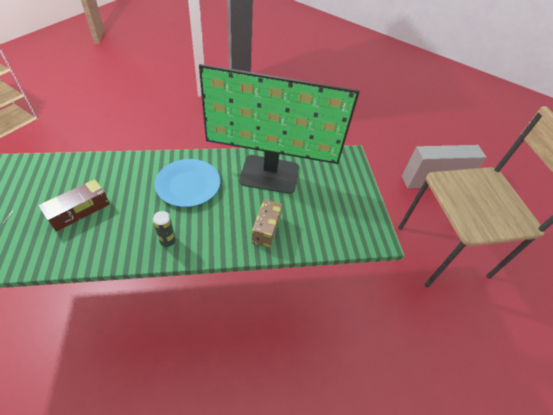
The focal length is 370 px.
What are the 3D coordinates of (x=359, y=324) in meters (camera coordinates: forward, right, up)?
(1.820, 0.414, -0.581)

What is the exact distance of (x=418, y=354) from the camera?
1750mm

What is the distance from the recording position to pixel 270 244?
4.007 feet

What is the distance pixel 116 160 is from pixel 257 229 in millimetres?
669

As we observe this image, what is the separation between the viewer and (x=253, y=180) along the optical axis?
1.415m

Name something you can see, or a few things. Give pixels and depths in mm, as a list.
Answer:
- plate (187, 182): 1388 mm
- box (266, 223): 1206 mm
- can (164, 228): 1129 mm

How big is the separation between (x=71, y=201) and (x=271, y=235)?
672 millimetres

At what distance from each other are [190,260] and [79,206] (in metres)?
0.414

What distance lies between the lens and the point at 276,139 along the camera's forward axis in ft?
4.284

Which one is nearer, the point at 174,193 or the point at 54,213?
the point at 54,213

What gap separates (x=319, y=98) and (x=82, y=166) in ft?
3.057

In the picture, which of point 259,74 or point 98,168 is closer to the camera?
point 259,74

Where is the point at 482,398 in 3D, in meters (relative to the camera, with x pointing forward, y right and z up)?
(1.652, 0.929, -0.858)

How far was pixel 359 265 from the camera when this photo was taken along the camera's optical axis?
79.94 inches

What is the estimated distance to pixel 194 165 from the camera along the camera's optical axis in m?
1.434

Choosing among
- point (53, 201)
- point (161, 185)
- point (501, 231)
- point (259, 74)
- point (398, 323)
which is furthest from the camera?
point (398, 323)

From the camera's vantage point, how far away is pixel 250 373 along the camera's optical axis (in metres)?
1.640

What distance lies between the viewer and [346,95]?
112.5 centimetres
